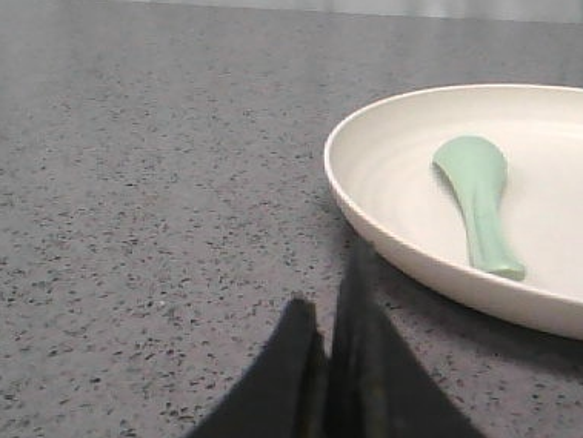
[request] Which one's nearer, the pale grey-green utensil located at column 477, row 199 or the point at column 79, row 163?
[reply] the pale grey-green utensil located at column 477, row 199
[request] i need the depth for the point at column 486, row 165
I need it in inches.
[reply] 14 inches
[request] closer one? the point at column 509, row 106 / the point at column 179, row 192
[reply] the point at column 179, row 192
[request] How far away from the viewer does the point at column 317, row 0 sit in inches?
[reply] 29 inches
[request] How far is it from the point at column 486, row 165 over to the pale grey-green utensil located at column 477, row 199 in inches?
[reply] 1 inch
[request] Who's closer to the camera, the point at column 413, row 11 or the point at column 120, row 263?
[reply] the point at column 120, row 263
